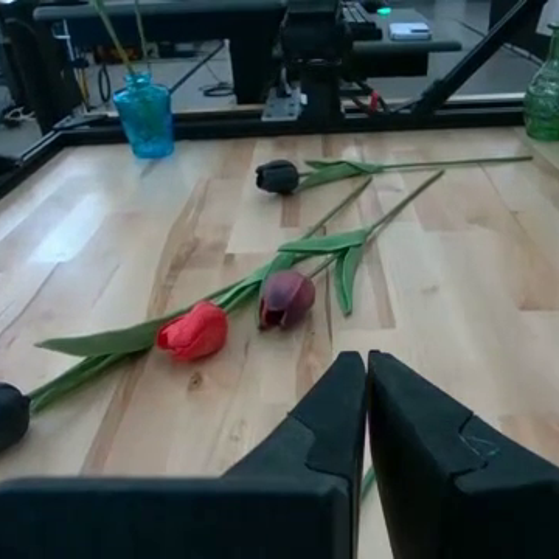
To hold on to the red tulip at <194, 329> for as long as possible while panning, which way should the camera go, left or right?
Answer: Left.
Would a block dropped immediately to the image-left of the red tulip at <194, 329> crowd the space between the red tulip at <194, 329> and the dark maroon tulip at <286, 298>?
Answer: No.
